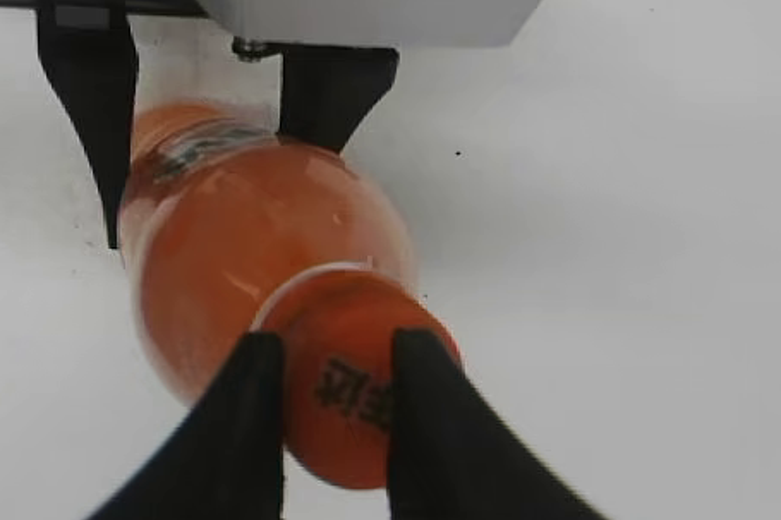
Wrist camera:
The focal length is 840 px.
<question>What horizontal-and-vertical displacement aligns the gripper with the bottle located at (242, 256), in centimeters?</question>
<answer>left: 1.6; up: 0.9</answer>
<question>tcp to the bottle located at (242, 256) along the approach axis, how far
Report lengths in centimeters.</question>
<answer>2.8</answer>
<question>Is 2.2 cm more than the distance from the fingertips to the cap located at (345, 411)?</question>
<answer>Yes.</answer>
